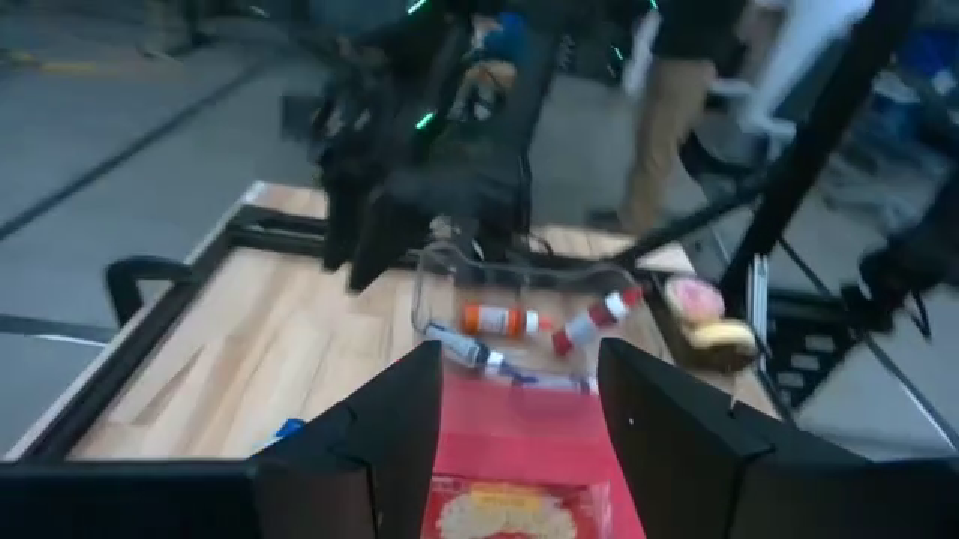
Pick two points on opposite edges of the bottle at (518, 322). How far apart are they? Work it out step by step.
Real span ≈ 12.4 cm
Opposite edges: (460, 318), (551, 325)
Span in the image = sqrt((551 - 460)^2 + (325 - 318)^2) = 91 px
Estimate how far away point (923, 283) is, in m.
0.700
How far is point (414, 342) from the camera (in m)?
0.597
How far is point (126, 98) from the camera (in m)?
3.314
